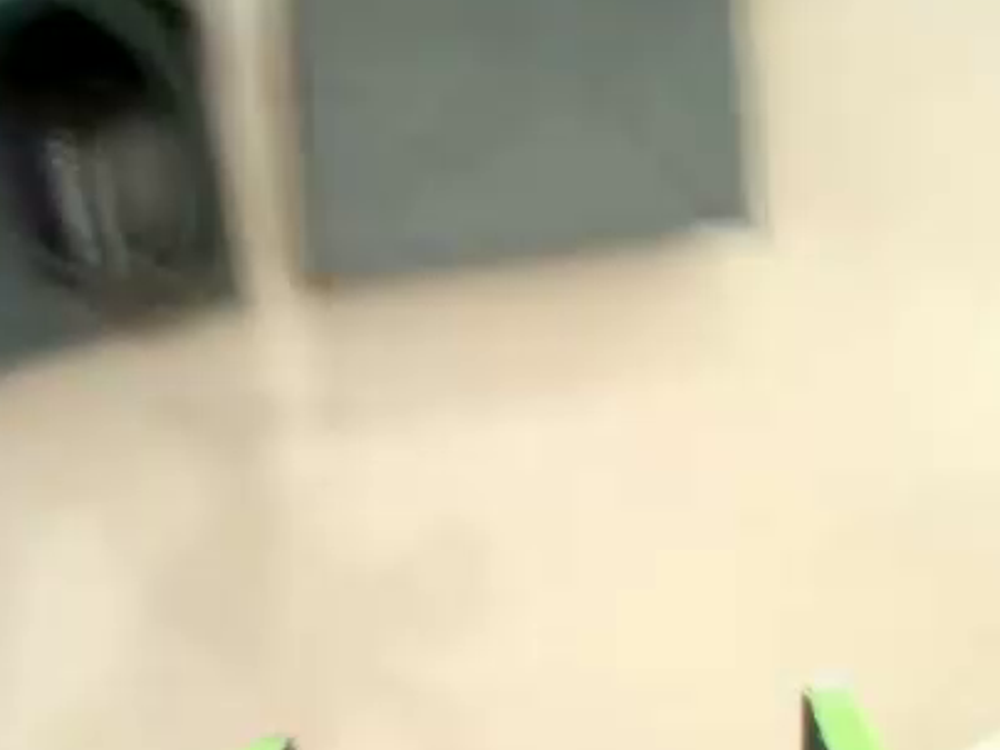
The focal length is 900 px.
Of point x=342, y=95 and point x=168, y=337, point x=168, y=337 is lower.
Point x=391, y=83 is 8 centimetres above the table.
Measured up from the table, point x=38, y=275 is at 7 centimetres.
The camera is 44 centimetres above the table.
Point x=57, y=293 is 7 centimetres above the table.
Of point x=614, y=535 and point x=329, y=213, point x=329, y=213 is higher.
